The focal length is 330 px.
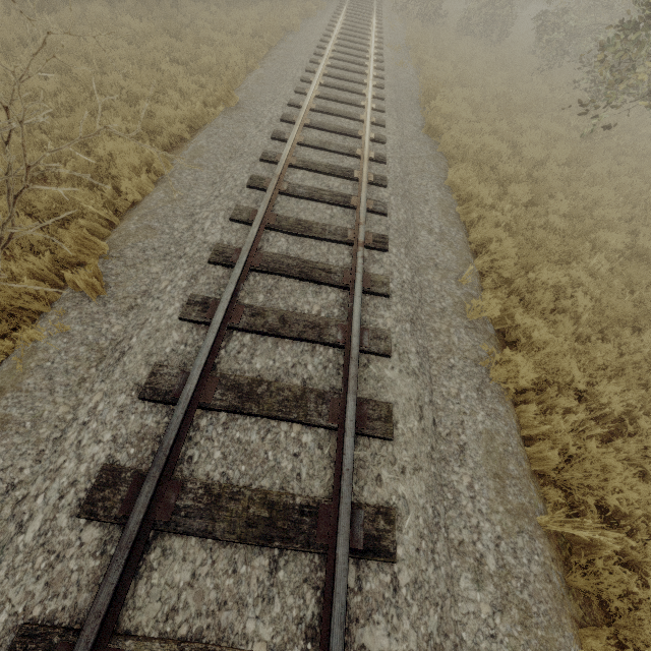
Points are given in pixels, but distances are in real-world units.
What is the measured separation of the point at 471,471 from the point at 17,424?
14.3ft

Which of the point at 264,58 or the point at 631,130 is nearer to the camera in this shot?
the point at 264,58

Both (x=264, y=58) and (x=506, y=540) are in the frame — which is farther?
(x=264, y=58)

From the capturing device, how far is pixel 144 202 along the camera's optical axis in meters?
5.25

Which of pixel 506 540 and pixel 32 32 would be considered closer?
pixel 506 540

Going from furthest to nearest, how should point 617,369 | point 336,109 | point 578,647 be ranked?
point 336,109, point 617,369, point 578,647

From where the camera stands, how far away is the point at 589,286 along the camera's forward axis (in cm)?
610

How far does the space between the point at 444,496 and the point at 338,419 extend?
1.26m

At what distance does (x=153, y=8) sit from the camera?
1232cm

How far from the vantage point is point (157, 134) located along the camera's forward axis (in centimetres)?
738

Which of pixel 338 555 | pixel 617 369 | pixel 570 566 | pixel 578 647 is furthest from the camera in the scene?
pixel 617 369

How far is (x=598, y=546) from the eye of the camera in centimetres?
339

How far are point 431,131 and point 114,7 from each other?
13266 mm

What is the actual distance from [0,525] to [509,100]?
55.7 feet

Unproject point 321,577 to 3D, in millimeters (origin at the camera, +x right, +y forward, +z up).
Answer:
(-28, 2516, -1946)

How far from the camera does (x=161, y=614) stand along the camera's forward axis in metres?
2.25

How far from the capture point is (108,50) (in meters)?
8.89

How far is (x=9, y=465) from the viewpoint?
276cm

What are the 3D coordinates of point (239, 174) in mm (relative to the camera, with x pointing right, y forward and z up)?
(-1543, 5844, 2712)

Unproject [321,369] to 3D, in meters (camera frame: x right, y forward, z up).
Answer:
(-0.04, 3.65, -0.50)

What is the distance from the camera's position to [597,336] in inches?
204

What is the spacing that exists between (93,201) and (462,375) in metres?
5.91

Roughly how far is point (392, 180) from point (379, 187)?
0.46 m
